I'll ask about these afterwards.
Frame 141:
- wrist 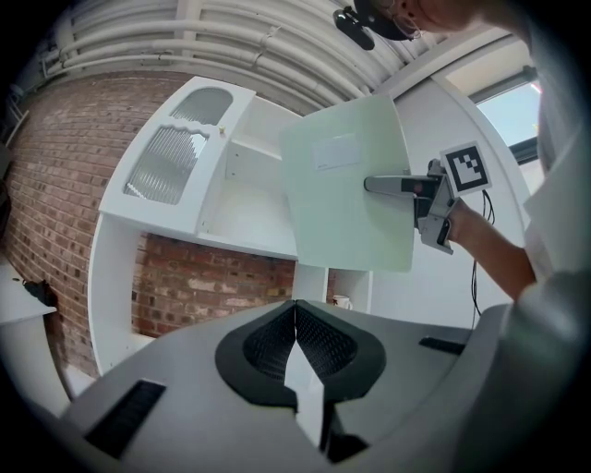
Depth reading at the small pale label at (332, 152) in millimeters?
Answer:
About 235 mm
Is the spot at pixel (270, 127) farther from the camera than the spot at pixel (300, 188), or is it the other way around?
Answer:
The spot at pixel (270, 127)
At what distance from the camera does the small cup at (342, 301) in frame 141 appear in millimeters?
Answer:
About 580 mm
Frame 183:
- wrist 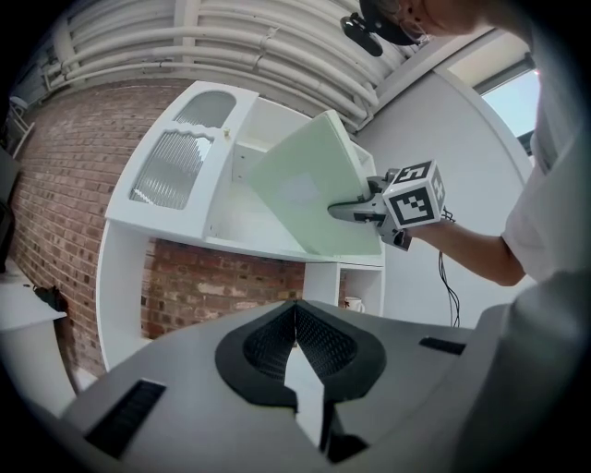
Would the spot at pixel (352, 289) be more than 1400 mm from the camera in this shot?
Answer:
No
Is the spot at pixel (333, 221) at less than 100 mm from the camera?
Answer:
No
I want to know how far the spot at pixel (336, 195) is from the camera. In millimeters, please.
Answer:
About 257 mm
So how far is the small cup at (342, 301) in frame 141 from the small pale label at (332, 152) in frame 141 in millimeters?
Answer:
About 591 mm
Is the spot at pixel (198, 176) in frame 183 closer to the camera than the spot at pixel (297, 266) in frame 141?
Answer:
Yes
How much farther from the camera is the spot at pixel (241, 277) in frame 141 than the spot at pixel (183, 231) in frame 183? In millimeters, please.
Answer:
349 mm
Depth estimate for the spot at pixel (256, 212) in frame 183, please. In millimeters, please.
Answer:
About 623 mm
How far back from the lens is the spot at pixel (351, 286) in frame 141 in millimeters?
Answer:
About 658 mm
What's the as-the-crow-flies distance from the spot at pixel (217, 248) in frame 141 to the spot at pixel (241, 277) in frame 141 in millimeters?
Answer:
About 177 mm
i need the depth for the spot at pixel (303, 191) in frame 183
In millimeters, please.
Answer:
About 292 mm
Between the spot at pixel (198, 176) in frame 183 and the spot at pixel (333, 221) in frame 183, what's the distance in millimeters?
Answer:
About 356 mm
